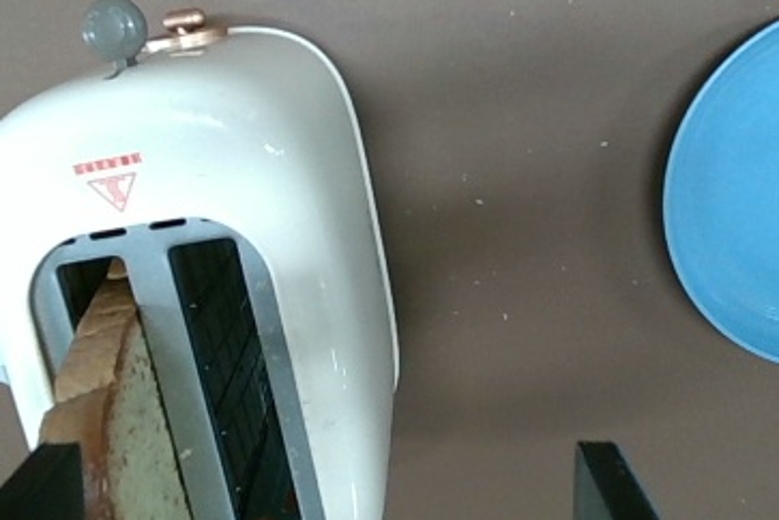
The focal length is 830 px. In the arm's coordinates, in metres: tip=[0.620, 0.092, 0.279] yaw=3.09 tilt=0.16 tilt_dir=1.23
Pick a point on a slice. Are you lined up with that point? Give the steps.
Slice: at (131, 480)
Where the gripper would land: (389, 131)
Offset right in the image ≈ -0.076 m
Offset up in the image ≈ -0.066 m
Image right, in the arm's axes = (cos(yaw), sin(yaw)) = (cos(3.09), sin(3.09)) = (-0.999, 0.052)
Image up, in the arm's axes = (-sin(yaw), cos(yaw)) = (-0.052, -0.999)
Move = offset right · image right + offset up · image up = -0.076 · (-0.999, 0.052) + (-0.066) · (-0.052, -0.999) = (0.079, 0.062) m
New position = tip + move = (0.620, 0.092) + (0.079, 0.062) = (0.699, 0.154) m
Distance to move = √(0.079² + 0.062²) = 0.100 m
Lined up (within 0.02 m)? 0.100 ≥ 0.02, so no
